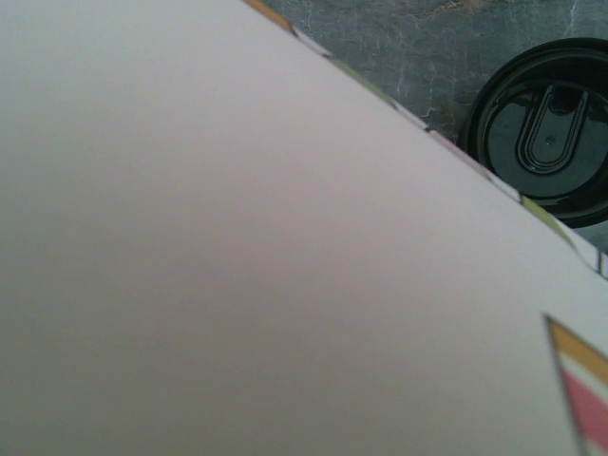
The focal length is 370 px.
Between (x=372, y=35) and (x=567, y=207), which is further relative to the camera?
(x=372, y=35)

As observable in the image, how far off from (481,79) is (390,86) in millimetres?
60

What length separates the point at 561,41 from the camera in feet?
0.570

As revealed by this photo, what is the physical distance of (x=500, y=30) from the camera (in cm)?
23.9

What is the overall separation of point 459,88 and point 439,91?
0.043 feet

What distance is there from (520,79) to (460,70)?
70 millimetres

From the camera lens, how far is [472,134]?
0.196 metres

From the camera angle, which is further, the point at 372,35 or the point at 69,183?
the point at 372,35

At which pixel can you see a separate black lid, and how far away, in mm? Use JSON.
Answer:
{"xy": [545, 142], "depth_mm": 194}

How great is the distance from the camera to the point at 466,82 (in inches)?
9.69

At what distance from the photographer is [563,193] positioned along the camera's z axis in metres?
0.197

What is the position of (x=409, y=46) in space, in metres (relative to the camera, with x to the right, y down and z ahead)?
(0.068, -0.118, 0.244)

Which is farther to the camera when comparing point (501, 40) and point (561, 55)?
point (501, 40)

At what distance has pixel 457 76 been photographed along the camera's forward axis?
0.246m

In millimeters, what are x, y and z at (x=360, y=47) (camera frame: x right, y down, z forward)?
(35, -119, 246)

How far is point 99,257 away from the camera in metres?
0.031

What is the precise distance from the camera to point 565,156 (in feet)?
0.633

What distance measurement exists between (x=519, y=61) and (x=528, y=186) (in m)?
0.065
